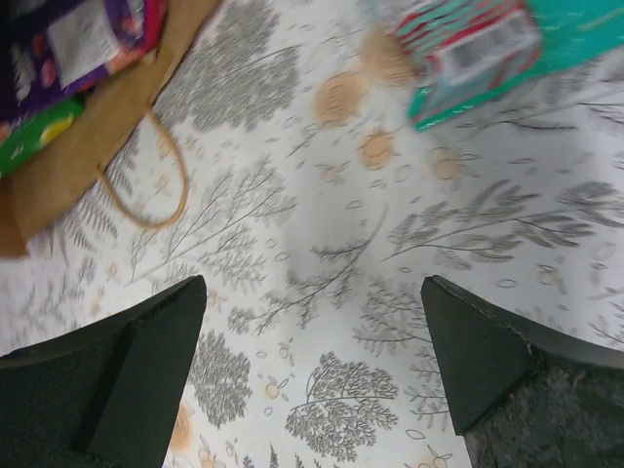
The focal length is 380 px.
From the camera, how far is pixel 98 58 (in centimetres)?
27.7

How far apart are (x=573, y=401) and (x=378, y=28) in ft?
0.66

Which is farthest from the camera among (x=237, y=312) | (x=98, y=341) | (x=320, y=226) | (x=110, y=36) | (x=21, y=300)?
(x=21, y=300)

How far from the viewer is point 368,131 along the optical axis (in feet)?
0.68

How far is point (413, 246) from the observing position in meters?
0.20

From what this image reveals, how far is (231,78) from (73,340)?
21.3 centimetres

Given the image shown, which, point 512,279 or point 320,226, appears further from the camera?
point 320,226

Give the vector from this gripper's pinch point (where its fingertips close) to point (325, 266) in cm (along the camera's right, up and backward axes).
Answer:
(0.6, 0.2, -7.0)

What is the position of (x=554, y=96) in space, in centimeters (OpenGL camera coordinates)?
(10.6, 6.3, -16.8)

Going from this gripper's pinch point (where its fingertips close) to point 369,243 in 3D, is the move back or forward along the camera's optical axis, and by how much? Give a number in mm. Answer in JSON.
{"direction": "forward", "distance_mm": 58}

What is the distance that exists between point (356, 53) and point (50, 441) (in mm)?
213

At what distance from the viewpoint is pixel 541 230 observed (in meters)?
0.17

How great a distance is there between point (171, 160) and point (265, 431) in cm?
19.8

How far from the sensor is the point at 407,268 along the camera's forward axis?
19.8 cm

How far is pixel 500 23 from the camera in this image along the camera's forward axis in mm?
154

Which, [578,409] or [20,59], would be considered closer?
[578,409]

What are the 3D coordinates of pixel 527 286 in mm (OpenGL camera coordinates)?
(96, -22, -172)

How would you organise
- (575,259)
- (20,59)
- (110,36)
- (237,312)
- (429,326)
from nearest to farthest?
(429,326) → (575,259) → (237,312) → (110,36) → (20,59)

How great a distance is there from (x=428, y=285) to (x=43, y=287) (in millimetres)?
370

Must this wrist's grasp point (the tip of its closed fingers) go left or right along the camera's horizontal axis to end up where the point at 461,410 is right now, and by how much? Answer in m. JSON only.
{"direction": "right", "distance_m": 0.044}

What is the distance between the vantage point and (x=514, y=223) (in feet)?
0.57

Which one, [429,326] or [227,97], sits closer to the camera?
[429,326]

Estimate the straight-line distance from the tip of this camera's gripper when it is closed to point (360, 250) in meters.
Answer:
0.07

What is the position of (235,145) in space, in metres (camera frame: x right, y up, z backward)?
(-0.053, 0.061, -0.252)

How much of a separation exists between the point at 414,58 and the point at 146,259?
9.14 inches

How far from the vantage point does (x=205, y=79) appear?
26.5 cm

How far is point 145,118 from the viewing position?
0.29 meters
